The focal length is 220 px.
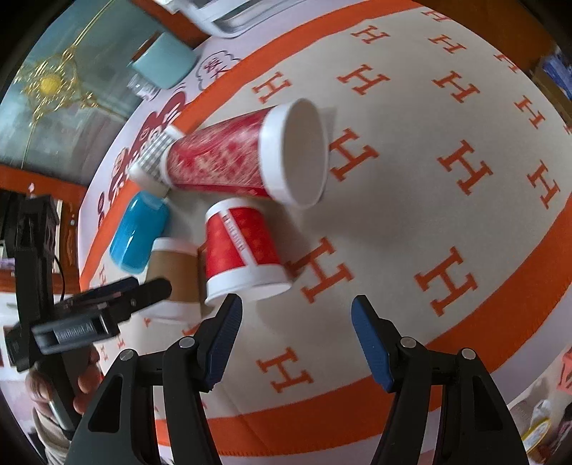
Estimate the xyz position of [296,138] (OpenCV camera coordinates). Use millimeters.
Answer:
(1, -81, 153)

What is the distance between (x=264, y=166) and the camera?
0.138 m

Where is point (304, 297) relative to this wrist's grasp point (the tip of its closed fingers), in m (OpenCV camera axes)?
(0.008, 0.011, 0.070)

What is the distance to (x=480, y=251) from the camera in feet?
0.473

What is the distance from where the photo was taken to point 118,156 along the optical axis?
1.339 feet

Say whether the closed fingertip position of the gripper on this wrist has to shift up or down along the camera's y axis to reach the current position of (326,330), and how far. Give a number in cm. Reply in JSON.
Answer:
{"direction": "down", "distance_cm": 4.0}

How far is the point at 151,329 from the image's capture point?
0.918 feet

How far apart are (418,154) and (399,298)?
134 millimetres

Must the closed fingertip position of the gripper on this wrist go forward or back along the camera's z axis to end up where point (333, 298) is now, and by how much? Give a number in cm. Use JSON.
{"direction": "forward", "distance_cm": 6.1}

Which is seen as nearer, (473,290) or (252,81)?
(473,290)

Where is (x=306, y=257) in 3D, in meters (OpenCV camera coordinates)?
(0.011, 0.011, 0.202)

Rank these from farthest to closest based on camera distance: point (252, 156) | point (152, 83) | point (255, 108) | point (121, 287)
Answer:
point (152, 83), point (255, 108), point (121, 287), point (252, 156)

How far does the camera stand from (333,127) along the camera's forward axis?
0.668ft

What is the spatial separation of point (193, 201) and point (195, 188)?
7.1 centimetres

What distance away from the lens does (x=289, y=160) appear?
14.4 cm

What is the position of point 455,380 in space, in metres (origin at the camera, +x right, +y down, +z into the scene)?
(0.054, 0.045, 0.048)

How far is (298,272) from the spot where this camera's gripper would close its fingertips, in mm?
75

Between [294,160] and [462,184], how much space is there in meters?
0.156

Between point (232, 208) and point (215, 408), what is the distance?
266mm

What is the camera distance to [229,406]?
0.218 m

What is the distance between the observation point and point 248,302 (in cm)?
21.9

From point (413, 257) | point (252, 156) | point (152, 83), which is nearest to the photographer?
point (252, 156)

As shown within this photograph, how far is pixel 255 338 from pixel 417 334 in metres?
0.158

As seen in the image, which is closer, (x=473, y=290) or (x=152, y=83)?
(x=473, y=290)

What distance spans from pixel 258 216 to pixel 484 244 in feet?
0.677

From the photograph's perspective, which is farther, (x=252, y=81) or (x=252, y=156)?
(x=252, y=81)

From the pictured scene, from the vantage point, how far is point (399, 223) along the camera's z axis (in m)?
0.175
